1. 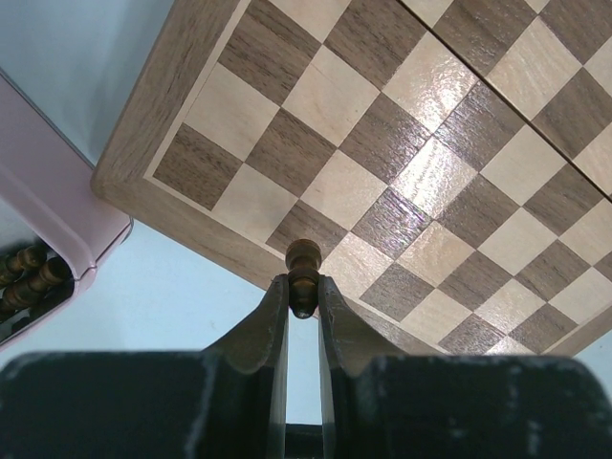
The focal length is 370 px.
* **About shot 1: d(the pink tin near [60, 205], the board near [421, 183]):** 159 millimetres
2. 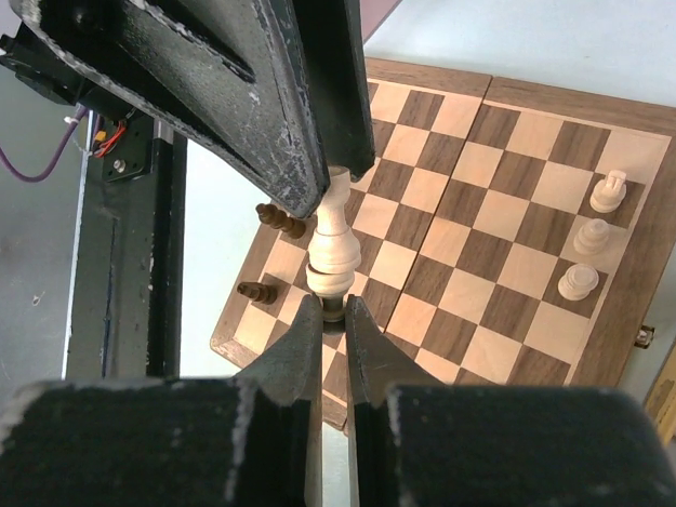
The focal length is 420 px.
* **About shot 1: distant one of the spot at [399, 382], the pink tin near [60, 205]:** the pink tin near [60, 205]
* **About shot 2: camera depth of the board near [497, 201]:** 294 millimetres
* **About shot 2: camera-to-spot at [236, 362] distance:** 354 millimetres
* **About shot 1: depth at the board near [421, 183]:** 174 millimetres
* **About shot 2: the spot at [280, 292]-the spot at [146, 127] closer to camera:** the spot at [280, 292]
